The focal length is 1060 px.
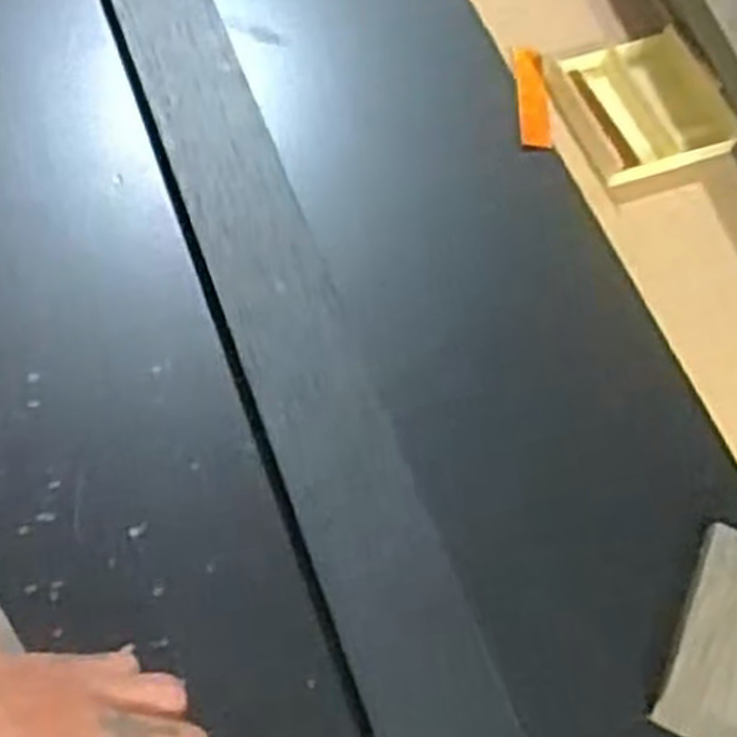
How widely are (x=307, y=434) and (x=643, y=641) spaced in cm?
14.9

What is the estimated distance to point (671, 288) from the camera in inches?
19.74

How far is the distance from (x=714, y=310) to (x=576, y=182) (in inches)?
3.35

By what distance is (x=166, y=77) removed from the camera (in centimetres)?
49.5

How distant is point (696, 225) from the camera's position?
0.518 metres

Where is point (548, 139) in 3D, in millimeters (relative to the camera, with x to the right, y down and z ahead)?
(86, -112, 524)

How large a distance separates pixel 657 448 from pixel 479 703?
136mm

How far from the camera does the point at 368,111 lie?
1.743ft

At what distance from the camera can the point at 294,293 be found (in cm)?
46.0

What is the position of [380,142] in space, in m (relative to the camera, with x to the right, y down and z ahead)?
(0.005, -0.114, 0.528)

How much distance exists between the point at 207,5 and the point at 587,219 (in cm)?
21.5

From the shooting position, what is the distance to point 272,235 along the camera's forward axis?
1.547ft

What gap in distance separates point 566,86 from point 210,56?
17.6cm

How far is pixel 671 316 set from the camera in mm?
497

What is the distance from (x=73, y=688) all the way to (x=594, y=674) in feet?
0.647

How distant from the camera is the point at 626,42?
21.58 inches

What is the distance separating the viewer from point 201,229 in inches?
18.49

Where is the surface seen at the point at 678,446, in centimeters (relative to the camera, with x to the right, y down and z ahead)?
(12.7, 3.1, 46.6)
